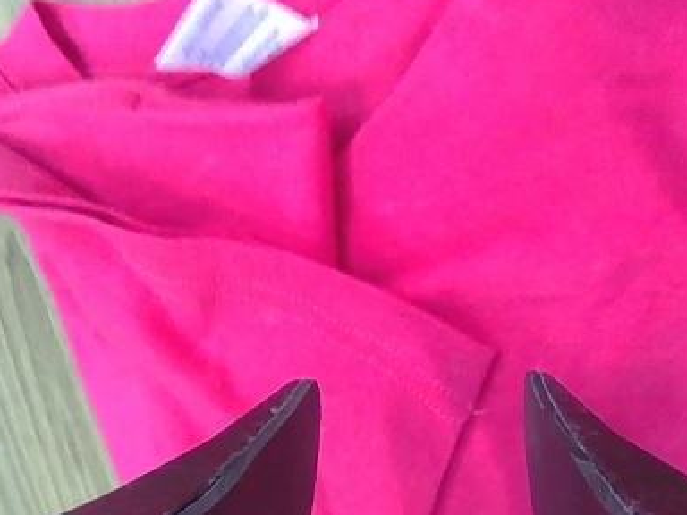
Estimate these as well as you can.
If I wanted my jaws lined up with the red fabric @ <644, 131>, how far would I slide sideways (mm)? right by 50
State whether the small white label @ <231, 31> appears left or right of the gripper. left
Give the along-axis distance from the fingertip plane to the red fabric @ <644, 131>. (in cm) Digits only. 4.7
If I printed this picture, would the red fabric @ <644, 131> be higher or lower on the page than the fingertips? higher
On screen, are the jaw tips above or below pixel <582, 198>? below
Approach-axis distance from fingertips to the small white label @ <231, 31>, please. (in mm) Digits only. 80
